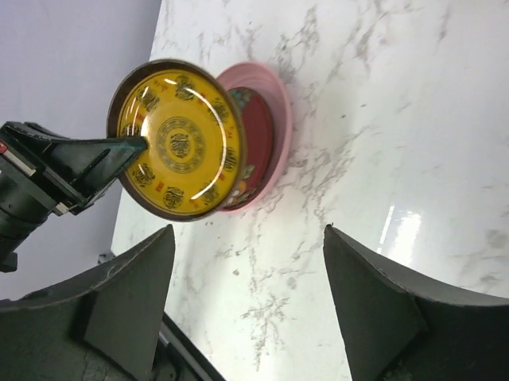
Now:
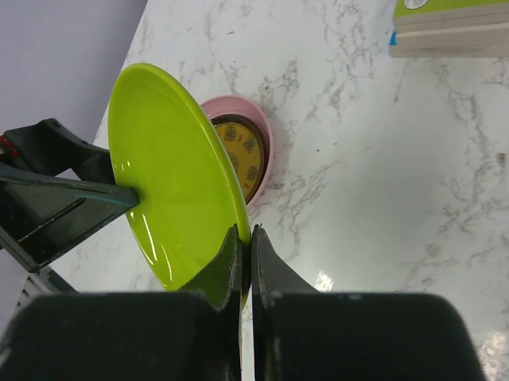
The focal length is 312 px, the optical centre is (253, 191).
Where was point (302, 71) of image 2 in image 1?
[322, 19]
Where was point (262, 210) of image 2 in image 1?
[285, 192]
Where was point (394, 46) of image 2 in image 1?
out of view
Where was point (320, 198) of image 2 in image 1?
[348, 175]
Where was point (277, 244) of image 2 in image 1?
[302, 231]
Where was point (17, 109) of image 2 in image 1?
[62, 109]
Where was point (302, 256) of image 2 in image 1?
hidden
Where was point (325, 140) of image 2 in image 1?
[352, 102]
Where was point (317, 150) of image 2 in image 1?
[343, 116]
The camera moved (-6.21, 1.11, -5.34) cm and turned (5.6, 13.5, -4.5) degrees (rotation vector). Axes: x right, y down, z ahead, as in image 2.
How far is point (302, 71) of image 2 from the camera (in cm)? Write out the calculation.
Match in image 1: (322, 19)
Lens distortion: small
Without the rotation = (322, 19) rotated by (-5.6, -13.5, 4.5) degrees = (257, 64)
Parallax in x = 257 - 302 = -45 px
Pixels from centre = 257 - 253 = 4 px
Depth = (focal length * move right - pixels from centre * move ahead) / parallax = (312 * (-6.21) - 4 * (-5.34)) / (-45) = (-1937.52 - (-21.36)) / (-45) = -1916.16 / (-45) = 42.6 cm
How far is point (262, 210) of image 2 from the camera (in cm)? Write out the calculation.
Match in image 1: (285, 192)
Lens distortion: small
Without the rotation = (285, 192) rotated by (-5.6, -13.5, 4.5) degrees = (210, 222)
Parallax in x = 210 - 262 = -52 px
Pixels from centre = 210 - 253 = -43 px
Depth = (focal length * move right - pixels from centre * move ahead) / parallax = (312 * (-6.21) - (-43) * (-5.34)) / (-52) = (-1937.52 - 229.62) / (-52) = -2167.14 / (-52) = 41.7 cm
